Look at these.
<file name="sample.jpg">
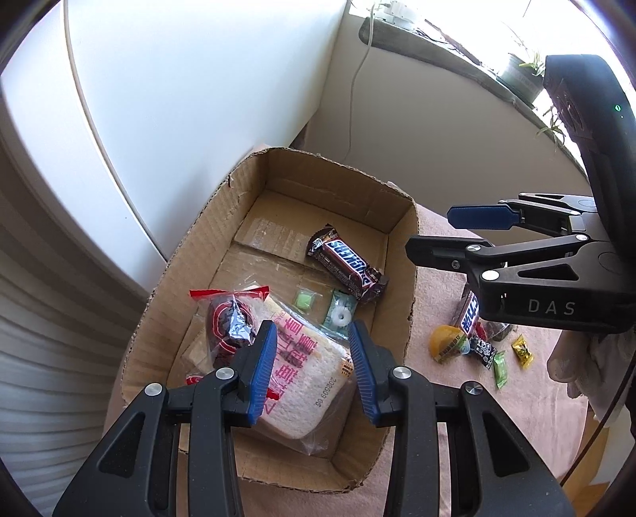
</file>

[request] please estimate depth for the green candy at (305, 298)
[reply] The camera is 20.7 cm from the green candy at (305, 298).
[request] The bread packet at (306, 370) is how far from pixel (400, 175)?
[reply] They're about 71.3 cm apart.
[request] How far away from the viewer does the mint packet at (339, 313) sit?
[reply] 21.1 cm, roughly.
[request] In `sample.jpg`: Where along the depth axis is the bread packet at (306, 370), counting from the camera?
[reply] Approximately 15.0 cm.
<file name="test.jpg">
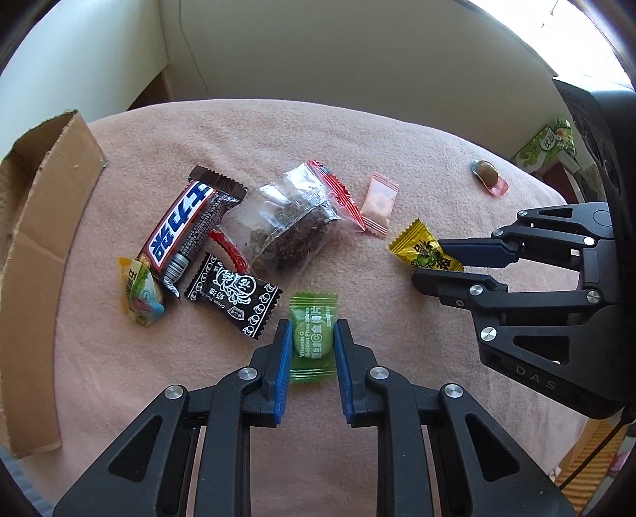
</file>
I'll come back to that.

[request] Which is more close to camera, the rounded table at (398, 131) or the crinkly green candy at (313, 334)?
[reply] Going with the crinkly green candy.
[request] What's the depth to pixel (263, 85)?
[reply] The camera is 49.7 cm from pixel (263, 85).
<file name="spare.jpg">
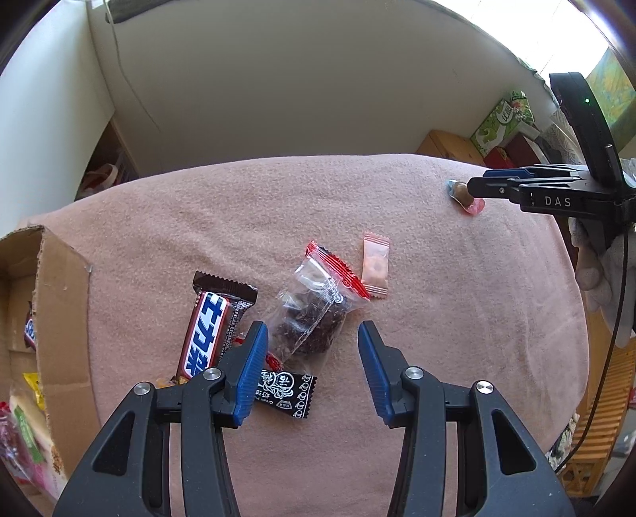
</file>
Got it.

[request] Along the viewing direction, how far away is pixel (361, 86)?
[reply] It's roughly 49.8 cm from the lens.
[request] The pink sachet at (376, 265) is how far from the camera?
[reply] Approximately 17.1 cm.
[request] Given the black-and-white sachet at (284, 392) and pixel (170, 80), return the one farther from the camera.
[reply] pixel (170, 80)
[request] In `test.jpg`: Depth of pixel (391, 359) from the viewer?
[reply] Approximately 12.8 cm.
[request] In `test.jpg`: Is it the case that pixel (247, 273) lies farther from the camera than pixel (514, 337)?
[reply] Yes.
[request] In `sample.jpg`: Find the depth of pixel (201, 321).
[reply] 18.9 cm from the camera.
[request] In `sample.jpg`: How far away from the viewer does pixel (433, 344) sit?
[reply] Somewhere near 21.7 cm.
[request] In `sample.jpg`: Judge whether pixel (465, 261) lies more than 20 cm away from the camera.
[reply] No.
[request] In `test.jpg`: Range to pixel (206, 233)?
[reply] Roughly 12.3 cm from the viewpoint.
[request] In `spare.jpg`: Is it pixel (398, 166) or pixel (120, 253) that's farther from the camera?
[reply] That's pixel (398, 166).
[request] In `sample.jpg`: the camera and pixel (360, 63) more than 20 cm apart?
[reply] Yes.
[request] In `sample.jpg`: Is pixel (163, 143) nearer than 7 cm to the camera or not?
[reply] No.
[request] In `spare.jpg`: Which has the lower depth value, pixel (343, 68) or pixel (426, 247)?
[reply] The nearer one is pixel (426, 247).
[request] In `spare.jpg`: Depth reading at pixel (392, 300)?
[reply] 17.0 cm, roughly.
